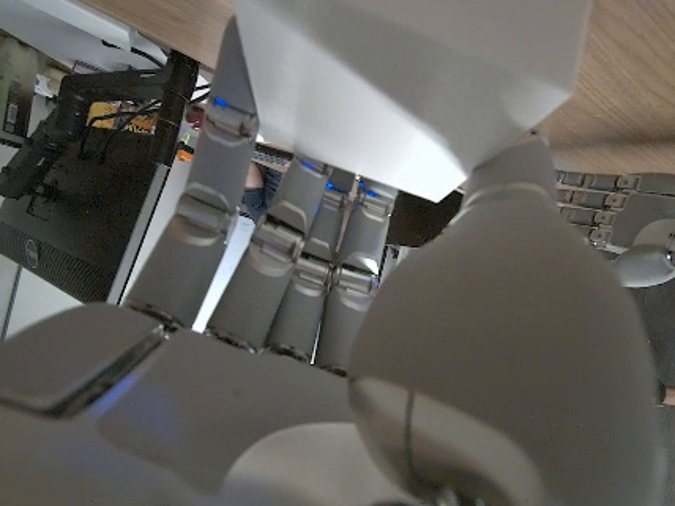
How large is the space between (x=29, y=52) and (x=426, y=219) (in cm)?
103.3

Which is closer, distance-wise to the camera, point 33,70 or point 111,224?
point 111,224

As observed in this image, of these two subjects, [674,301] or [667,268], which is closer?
[667,268]

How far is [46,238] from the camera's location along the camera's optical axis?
858 mm

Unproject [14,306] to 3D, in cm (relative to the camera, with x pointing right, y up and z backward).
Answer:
(-163.4, -25.6, -182.4)

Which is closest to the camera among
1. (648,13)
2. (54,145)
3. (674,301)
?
(648,13)

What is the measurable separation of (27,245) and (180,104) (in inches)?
24.16

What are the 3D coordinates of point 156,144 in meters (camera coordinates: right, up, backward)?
(-0.295, 0.164, -0.596)

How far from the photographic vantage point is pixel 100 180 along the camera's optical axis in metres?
0.825

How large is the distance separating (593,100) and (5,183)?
1016 millimetres

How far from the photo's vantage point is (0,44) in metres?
0.847

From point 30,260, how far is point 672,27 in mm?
1171

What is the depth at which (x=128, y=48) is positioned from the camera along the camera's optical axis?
593 millimetres

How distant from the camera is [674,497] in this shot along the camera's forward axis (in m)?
1.501

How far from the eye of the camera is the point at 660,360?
5.045 ft

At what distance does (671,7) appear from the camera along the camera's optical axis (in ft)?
0.818

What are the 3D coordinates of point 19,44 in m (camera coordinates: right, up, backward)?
(-0.733, 0.443, -0.862)

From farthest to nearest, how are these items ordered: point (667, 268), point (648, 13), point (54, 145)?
1. point (54, 145)
2. point (667, 268)
3. point (648, 13)

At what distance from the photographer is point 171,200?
203.9 cm

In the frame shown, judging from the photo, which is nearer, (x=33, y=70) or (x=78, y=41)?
(x=78, y=41)

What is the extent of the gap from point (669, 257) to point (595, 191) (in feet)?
0.415

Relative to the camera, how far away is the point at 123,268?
73.7cm

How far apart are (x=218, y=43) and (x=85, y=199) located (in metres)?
0.564
